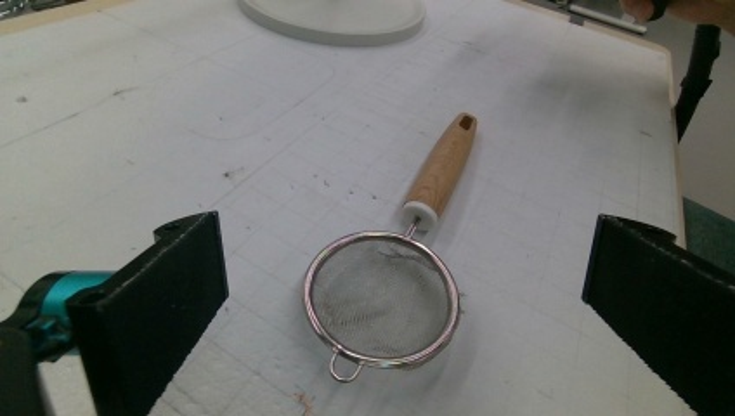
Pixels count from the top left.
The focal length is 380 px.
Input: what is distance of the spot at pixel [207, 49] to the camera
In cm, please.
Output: 32.6 centimeters
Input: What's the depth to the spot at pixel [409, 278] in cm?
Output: 19.4 centimeters
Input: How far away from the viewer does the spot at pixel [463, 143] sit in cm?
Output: 25.5 centimeters
